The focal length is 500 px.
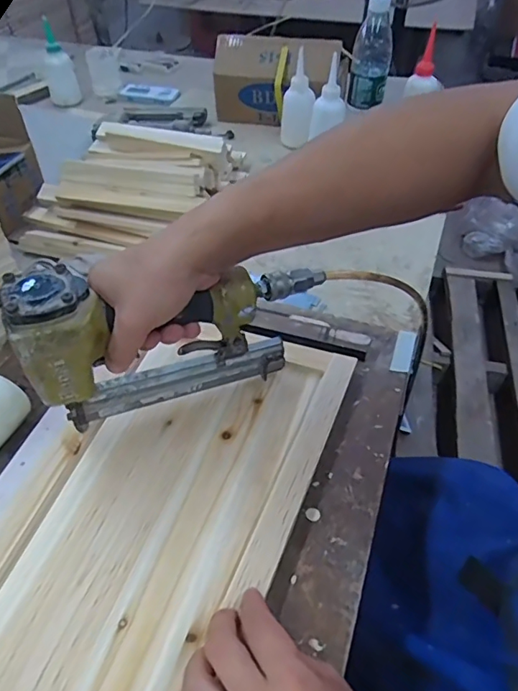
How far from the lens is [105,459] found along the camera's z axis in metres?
0.460

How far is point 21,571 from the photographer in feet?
1.300

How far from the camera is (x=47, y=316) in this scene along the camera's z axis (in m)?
0.347

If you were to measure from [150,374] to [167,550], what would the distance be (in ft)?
0.498

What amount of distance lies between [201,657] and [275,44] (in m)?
0.916

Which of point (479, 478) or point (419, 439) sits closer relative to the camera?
point (479, 478)

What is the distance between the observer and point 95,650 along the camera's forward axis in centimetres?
36.2

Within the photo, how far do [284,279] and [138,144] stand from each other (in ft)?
1.358

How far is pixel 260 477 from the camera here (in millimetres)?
448

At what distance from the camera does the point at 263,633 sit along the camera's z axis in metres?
0.315

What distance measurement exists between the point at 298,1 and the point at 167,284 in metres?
1.729

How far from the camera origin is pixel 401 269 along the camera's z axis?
2.181 ft

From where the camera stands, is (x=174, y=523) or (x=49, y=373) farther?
(x=174, y=523)

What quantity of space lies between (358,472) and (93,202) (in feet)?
1.614

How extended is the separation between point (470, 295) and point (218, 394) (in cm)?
120.7

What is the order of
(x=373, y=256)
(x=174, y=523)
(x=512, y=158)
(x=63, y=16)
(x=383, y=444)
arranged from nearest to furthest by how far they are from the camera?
(x=512, y=158)
(x=174, y=523)
(x=383, y=444)
(x=373, y=256)
(x=63, y=16)

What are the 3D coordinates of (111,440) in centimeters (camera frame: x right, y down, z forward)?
(-13.8, 8.9, 47.1)

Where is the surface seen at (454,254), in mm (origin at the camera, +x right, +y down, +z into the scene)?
(710, -331, 1827)

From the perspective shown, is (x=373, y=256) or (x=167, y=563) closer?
(x=167, y=563)

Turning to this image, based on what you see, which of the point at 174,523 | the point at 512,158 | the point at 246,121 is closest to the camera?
the point at 512,158

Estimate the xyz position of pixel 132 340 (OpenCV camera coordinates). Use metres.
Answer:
(-0.095, -0.004, 0.378)

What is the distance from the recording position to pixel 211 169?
2.294 ft

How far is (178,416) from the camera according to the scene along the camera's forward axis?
1.621 ft
